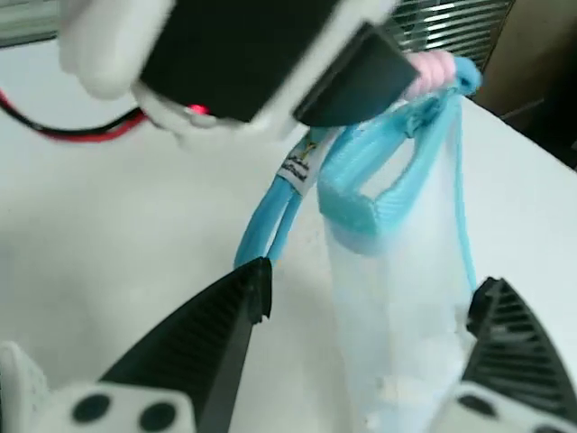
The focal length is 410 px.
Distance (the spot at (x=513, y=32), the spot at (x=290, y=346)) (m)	1.35
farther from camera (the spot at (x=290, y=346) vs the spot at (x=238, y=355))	spot at (x=290, y=346)
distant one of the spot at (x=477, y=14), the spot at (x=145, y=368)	spot at (x=477, y=14)
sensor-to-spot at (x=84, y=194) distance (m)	0.36
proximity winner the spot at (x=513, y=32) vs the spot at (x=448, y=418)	spot at (x=448, y=418)
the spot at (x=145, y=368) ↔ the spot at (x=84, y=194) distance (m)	0.32
